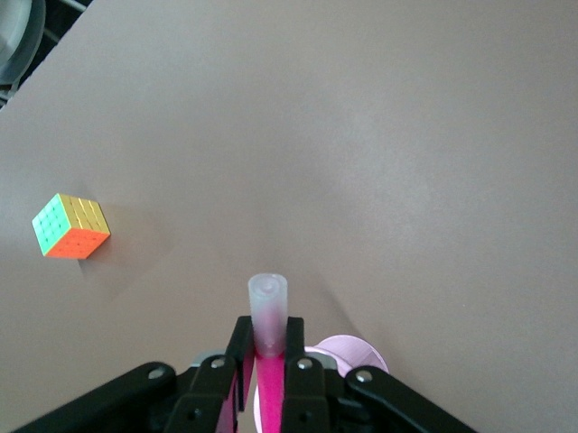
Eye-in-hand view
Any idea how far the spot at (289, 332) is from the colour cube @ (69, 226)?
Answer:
About 40.0 cm
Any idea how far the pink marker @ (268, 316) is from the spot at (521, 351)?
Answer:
About 24.3 cm
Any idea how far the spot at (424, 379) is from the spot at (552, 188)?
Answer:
About 19.2 cm
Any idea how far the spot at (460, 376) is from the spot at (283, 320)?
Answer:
About 22.1 cm
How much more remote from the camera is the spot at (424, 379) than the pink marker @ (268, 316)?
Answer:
About 15.7 cm
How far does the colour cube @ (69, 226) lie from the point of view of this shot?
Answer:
About 43.4 cm
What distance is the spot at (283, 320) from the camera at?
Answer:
About 14.8 cm
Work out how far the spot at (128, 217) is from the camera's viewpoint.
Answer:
About 47.6 cm
